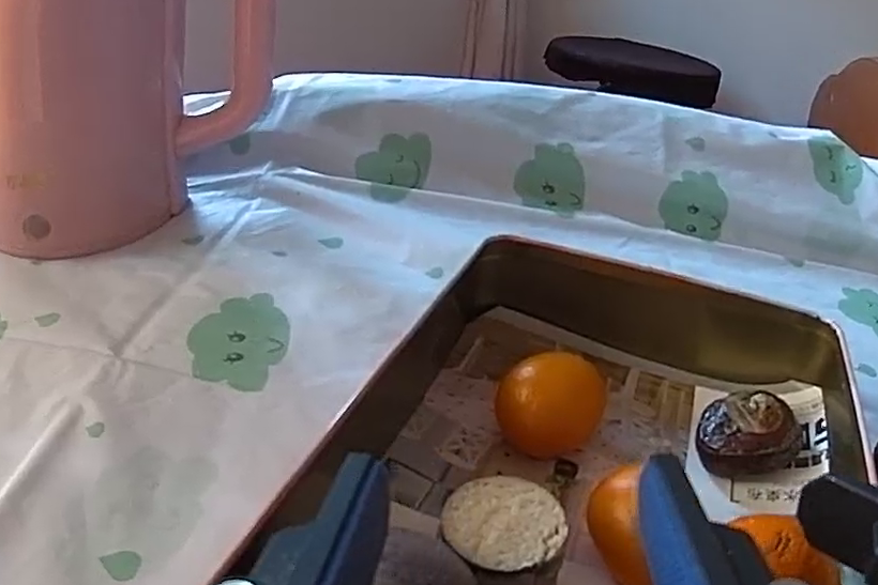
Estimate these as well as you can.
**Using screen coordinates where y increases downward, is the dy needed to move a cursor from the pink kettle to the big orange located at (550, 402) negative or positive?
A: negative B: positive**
B

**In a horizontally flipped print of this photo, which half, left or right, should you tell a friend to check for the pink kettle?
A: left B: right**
B

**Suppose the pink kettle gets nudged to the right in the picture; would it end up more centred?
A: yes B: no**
A

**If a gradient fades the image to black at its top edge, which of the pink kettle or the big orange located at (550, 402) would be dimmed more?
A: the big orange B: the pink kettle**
B

